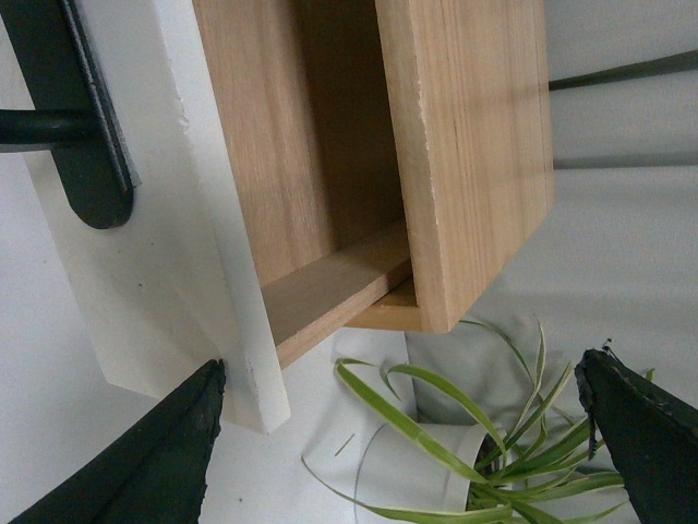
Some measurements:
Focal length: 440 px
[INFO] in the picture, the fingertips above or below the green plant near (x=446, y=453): above
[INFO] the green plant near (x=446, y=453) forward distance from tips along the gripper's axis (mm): 180
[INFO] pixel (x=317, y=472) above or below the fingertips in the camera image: below
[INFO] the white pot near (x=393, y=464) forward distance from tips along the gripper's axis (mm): 222
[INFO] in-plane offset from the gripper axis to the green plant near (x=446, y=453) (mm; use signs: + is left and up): [-80, -273]
